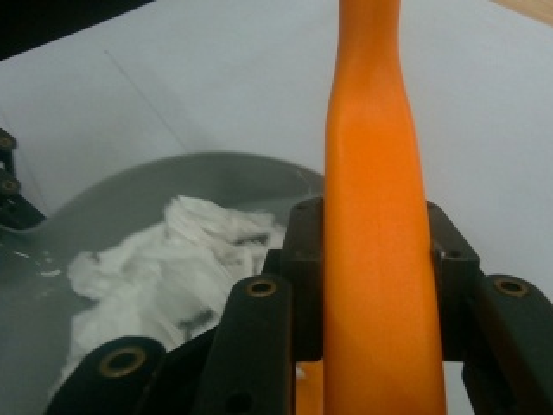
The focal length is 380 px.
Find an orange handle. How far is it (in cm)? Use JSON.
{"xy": [384, 379], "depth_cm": 6.8}
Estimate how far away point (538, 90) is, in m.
0.27
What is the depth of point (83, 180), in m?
0.25
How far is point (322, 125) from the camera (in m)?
0.26
